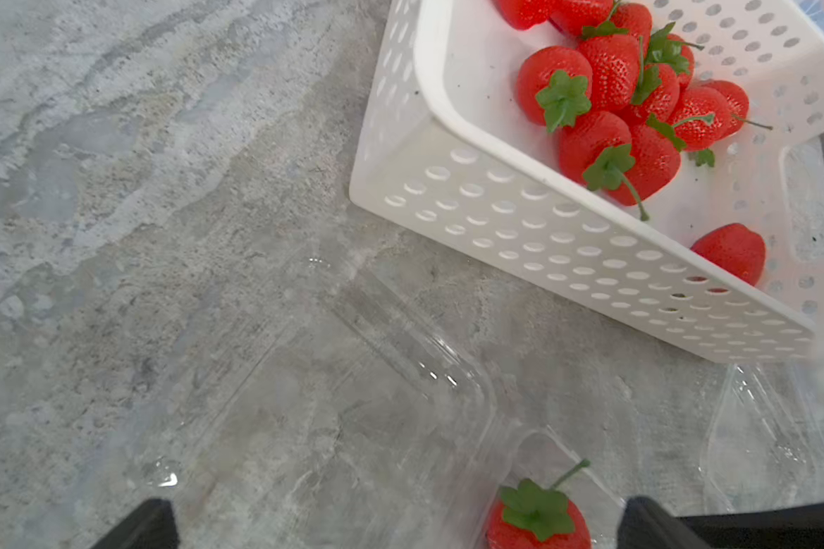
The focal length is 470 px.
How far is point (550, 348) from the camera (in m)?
0.24
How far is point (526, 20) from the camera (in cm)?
27.3
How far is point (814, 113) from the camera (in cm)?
30.9
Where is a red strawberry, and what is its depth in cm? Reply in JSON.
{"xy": [540, 543], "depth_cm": 17.7}
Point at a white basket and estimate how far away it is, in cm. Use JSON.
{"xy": [455, 161], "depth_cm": 14.7}
